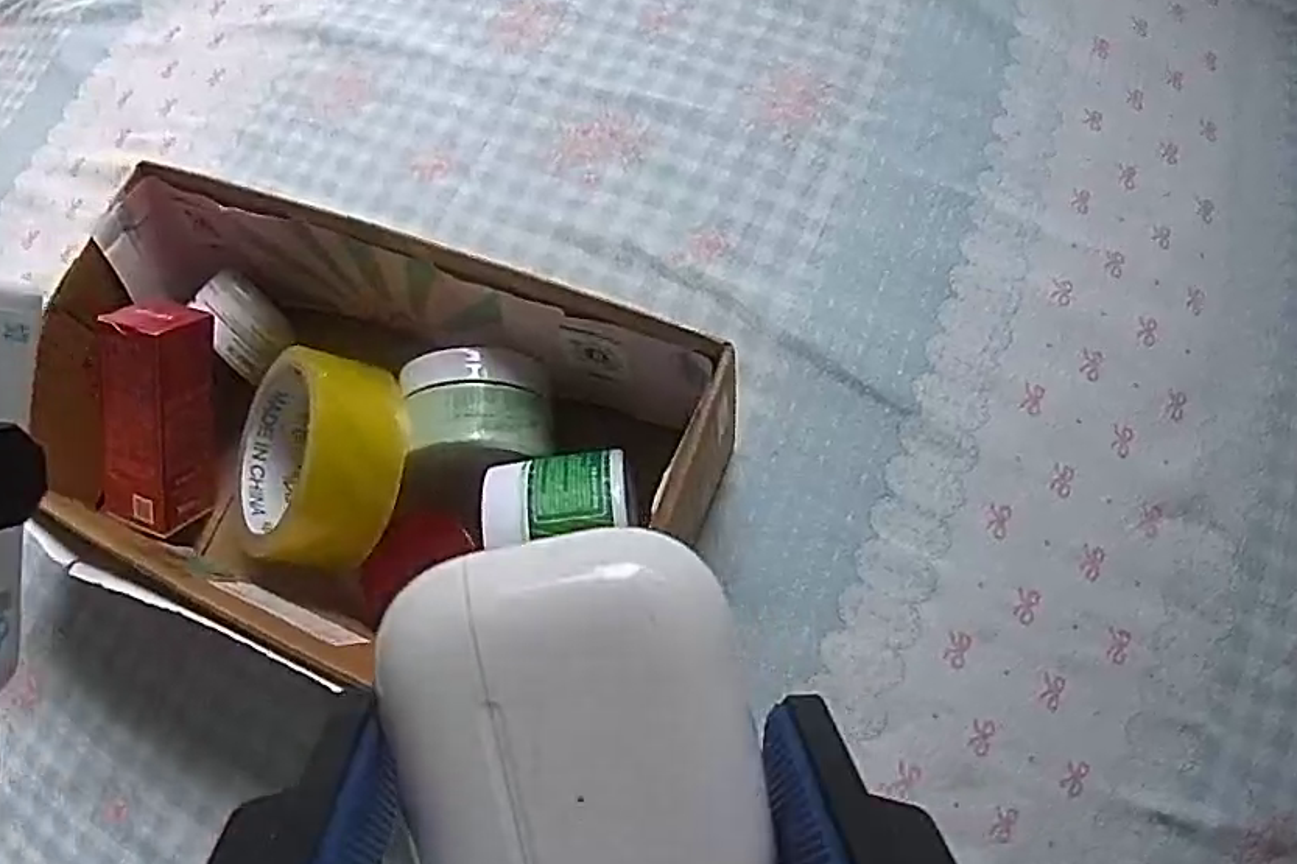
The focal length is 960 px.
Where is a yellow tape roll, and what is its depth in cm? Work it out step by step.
Pixel: (324, 435)
Opposite edges: (301, 563), (342, 357)
Size in pixels = sqrt((342 - 301)^2 + (563 - 357)^2) = 210 px
Physical size ≈ 8.8 cm
Distance from the camera = focal length * physical size / size in pixels = 960 * 8.8 / 210 = 40.2 cm
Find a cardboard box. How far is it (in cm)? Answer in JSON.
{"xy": [645, 386], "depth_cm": 40.1}
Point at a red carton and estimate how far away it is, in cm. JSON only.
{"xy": [151, 351], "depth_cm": 39.4}
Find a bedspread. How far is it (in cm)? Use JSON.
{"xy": [1181, 498], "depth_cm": 38.0}
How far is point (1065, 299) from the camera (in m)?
0.418
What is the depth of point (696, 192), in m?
0.471
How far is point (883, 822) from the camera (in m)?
0.090
